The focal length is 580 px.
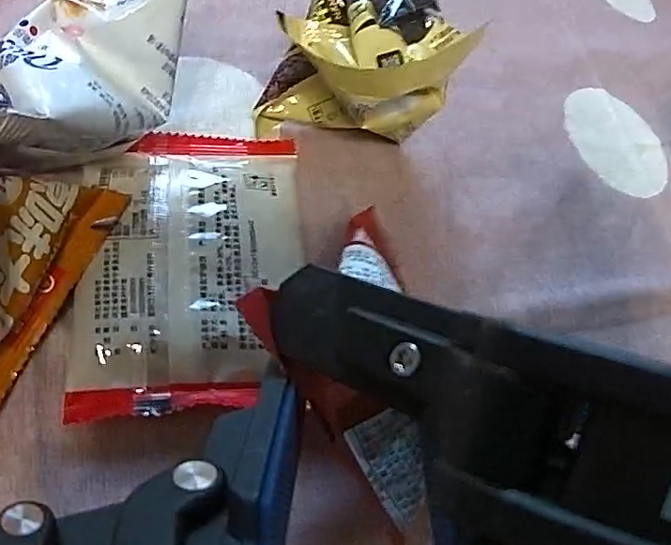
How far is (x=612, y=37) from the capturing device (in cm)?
31.3

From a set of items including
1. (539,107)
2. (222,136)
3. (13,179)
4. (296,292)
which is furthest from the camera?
(539,107)

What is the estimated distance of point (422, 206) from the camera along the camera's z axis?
20.0cm

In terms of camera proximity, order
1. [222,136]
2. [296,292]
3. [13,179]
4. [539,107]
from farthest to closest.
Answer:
[539,107] > [222,136] > [13,179] > [296,292]

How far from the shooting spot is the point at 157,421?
14.0 centimetres

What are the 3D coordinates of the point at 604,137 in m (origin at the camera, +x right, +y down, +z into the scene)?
(0.131, -0.065, 0.253)

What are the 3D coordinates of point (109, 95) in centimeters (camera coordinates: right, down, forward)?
(-5.6, -4.2, 12.8)

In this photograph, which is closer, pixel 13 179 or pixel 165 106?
pixel 13 179

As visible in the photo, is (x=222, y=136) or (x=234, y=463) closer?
(x=234, y=463)

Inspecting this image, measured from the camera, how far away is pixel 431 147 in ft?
0.708

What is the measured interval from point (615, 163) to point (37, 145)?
0.238 meters

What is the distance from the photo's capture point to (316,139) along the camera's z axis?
0.201m

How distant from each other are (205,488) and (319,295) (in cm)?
4.0

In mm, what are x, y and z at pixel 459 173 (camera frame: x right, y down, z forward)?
(47, -38, 213)

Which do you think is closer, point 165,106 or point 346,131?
point 165,106

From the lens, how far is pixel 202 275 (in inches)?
6.08

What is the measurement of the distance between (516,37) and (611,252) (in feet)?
0.440

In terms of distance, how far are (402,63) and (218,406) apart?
0.110 metres

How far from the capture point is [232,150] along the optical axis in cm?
18.5

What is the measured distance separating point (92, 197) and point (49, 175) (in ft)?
0.048

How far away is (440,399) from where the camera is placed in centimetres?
7.1

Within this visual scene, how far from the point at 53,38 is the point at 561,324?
7.18 inches

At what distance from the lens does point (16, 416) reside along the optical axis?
129 mm
